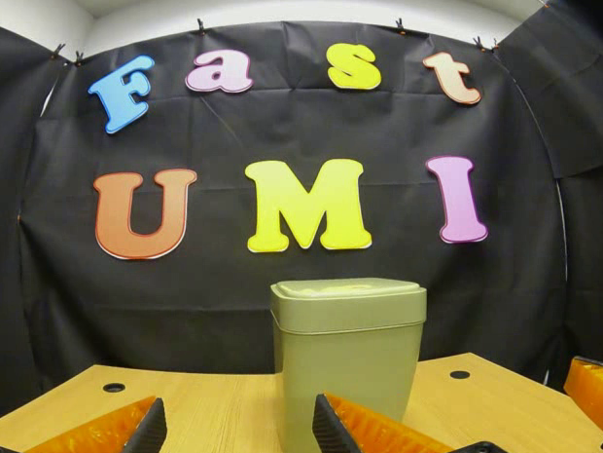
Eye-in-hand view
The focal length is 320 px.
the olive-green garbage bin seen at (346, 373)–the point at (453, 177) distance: 800 mm
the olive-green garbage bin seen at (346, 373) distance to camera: 317 mm
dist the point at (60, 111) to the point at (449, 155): 1297 mm
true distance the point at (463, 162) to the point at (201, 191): 816 mm
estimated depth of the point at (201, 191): 837 mm
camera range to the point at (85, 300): 674 mm
